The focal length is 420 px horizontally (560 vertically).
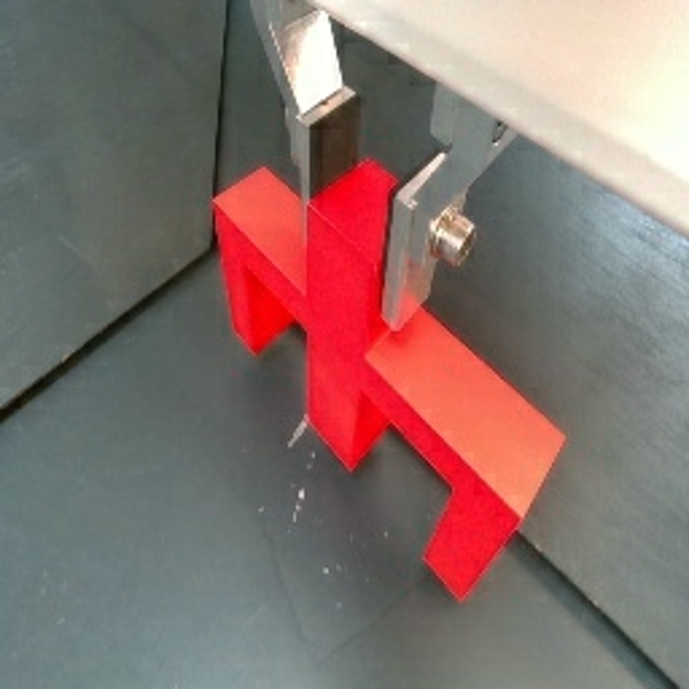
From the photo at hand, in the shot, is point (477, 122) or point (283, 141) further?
point (283, 141)

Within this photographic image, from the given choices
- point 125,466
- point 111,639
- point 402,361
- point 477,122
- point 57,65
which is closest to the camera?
point 477,122

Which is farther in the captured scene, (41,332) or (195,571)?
(41,332)

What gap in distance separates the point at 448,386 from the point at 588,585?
103 mm

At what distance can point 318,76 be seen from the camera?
0.127 meters

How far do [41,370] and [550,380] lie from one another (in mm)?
266

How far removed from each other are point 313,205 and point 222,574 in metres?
0.132

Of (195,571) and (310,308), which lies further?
(195,571)

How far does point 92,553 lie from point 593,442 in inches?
9.05

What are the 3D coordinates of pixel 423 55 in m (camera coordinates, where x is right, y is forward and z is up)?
(0.016, 0.075, 0.039)

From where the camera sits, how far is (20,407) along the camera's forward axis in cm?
23.1

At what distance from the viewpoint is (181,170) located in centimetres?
28.0

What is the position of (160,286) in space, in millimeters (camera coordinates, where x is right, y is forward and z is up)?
(-114, 272, 30)

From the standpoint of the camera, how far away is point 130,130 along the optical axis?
26.2cm

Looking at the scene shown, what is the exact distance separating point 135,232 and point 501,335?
0.220 m

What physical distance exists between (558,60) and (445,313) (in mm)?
161

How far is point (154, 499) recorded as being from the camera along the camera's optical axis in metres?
0.208

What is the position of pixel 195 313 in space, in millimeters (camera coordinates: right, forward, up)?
(-91, 271, 16)

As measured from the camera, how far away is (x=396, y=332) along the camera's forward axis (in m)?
0.158

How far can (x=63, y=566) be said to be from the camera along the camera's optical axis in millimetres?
190

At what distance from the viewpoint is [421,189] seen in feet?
0.359

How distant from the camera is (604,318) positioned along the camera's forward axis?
0.184 m

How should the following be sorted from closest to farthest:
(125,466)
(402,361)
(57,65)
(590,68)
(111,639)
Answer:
(590,68)
(402,361)
(111,639)
(125,466)
(57,65)
